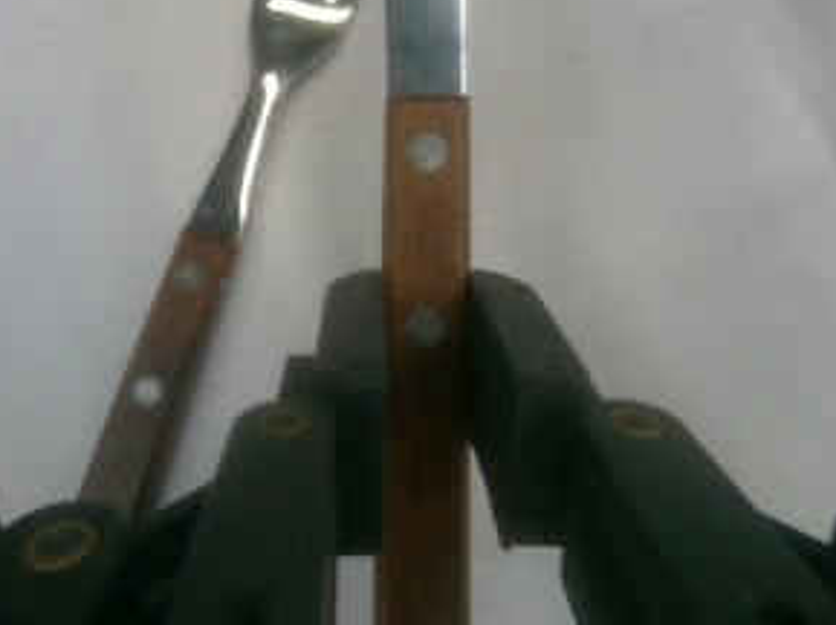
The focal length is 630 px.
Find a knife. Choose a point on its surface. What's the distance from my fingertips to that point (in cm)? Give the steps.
Where the fingertips would meet: pixel (419, 314), depth ≈ 11.2 cm
Knife: pixel (423, 554), depth ≈ 8.6 cm
Ahead = object depth − fingertip depth = 8.6 − 11.2 = -2.6 cm
Right of the fingertips ≈ -0.1 cm
Down from the fingertips ≈ 3.1 cm
Distance = √(ahead² + right² + down²) = √((-2.6)² + (-0.1)² + 3.1²) = 4.0 cm
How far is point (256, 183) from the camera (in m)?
0.152
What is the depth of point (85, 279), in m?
0.149
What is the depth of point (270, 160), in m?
0.152
